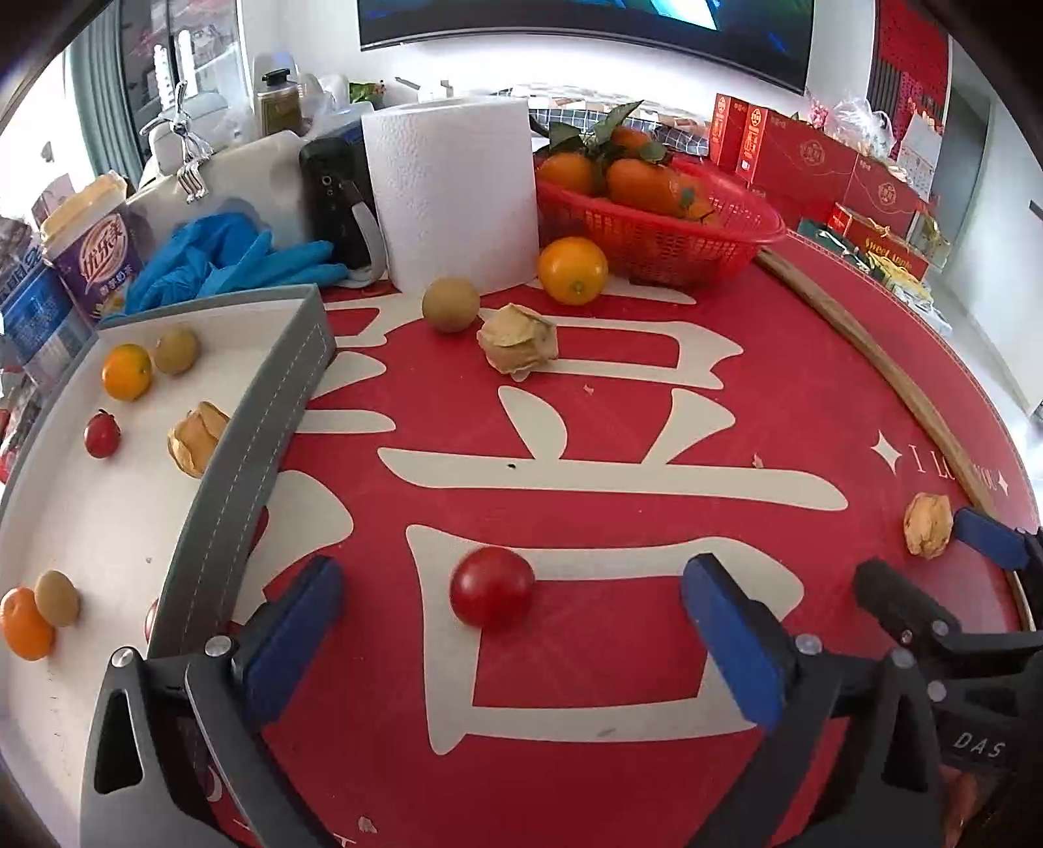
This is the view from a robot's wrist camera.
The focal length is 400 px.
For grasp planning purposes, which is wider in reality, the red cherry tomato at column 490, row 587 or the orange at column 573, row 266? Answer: the orange
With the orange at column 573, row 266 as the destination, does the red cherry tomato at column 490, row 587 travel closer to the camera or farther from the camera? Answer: farther
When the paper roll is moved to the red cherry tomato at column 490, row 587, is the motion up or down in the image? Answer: down
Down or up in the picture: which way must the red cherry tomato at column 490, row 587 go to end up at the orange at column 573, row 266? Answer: up
